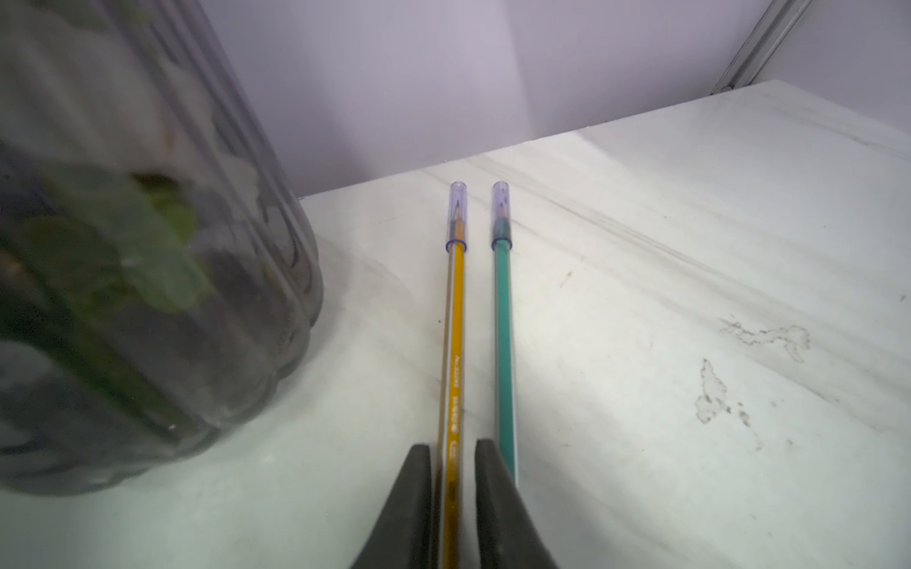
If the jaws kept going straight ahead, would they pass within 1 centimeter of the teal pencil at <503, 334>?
no
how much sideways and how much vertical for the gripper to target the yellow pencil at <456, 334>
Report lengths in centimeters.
The planar move that aligns the end effector with the yellow pencil at <456, 334> is 0.2 centimeters to the right and 1.0 centimeters up.
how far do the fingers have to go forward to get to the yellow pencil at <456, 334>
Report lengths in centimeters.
Ignoring sideways offset, the yellow pencil at <456, 334> is ahead of the fingertips along the approach axis by 4.5 centimeters.
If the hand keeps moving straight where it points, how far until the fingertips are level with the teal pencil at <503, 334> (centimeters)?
Depth-wise, along the approach, the teal pencil at <503, 334> lies in front of the fingers by 4.8 centimeters.
